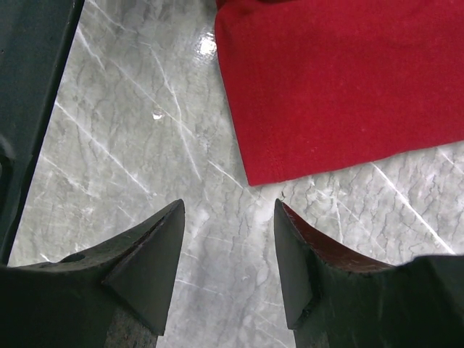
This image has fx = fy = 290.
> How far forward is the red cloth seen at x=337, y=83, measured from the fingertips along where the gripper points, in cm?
8.3 cm
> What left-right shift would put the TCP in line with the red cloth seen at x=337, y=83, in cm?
right 7.0 cm
